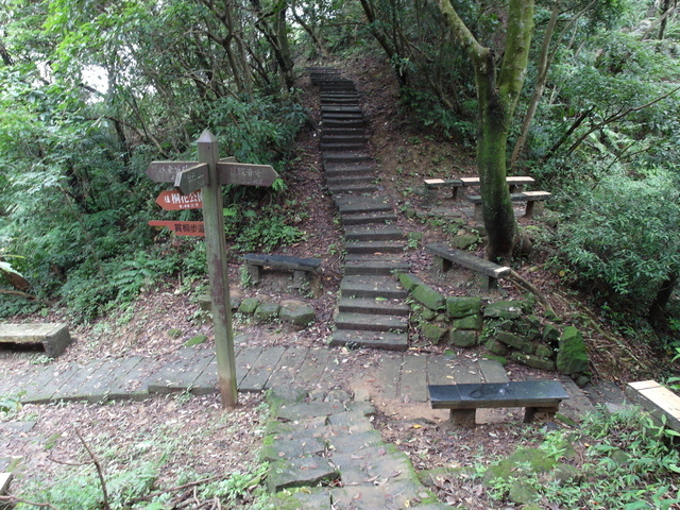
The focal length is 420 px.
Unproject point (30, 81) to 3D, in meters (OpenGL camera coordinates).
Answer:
(-5.58, 3.13, -7.50)

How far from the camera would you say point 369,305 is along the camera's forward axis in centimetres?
539

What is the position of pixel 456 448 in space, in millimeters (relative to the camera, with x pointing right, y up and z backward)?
(880, -1466, -3148)

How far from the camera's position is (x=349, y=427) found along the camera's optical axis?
10.9 ft

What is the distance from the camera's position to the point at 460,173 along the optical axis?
8102mm

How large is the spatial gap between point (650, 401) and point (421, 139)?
24.1 feet

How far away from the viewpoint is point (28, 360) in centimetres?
596

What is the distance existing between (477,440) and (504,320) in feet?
5.58

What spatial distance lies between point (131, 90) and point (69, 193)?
243 centimetres

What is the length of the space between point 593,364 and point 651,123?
4.37 metres

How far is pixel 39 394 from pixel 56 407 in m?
0.45

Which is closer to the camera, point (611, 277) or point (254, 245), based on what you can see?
point (611, 277)

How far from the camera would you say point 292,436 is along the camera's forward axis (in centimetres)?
313

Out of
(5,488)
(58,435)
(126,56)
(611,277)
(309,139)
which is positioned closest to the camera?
(5,488)

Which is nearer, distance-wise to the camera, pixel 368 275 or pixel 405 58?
pixel 368 275

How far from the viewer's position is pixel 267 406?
12.9 feet

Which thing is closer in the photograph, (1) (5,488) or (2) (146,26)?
(1) (5,488)

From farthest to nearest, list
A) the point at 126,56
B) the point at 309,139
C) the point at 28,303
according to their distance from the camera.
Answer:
the point at 309,139 > the point at 28,303 > the point at 126,56

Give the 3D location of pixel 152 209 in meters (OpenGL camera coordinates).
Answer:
(-3.54, 0.85, -7.86)

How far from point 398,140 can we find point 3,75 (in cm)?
729

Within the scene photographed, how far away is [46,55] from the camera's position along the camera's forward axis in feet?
25.2

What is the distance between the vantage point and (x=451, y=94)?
9.01m

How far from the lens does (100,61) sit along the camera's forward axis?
6.01 m
